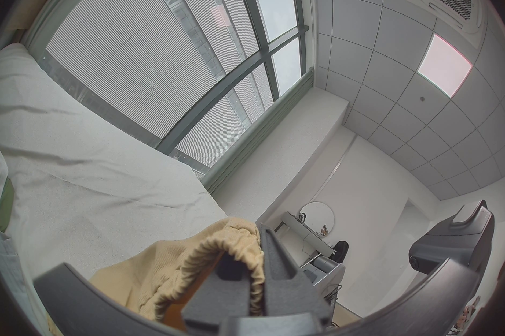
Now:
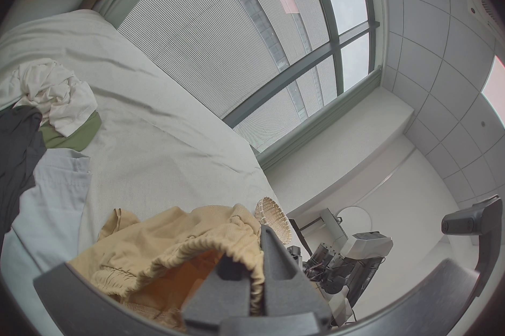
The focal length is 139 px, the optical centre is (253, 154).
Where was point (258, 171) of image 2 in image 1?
[204, 197]
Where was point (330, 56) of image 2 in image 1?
[262, 64]
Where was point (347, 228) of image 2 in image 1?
[311, 224]
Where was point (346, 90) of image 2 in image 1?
[282, 94]
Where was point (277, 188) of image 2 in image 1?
[230, 207]
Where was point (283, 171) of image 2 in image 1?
[234, 186]
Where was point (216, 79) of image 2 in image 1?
[142, 104]
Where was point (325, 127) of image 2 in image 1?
[267, 134]
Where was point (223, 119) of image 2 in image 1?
[158, 145]
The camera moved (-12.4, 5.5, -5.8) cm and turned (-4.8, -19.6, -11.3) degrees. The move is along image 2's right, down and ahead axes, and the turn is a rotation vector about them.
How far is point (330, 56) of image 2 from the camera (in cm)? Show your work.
In image 1: (262, 64)
Lens distortion: too large to triangulate
Depth by eye ≈ 132.5 cm
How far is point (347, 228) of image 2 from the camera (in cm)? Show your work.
In image 1: (311, 224)
Lens distortion: too large to triangulate
Depth by eye ≈ 192.5 cm
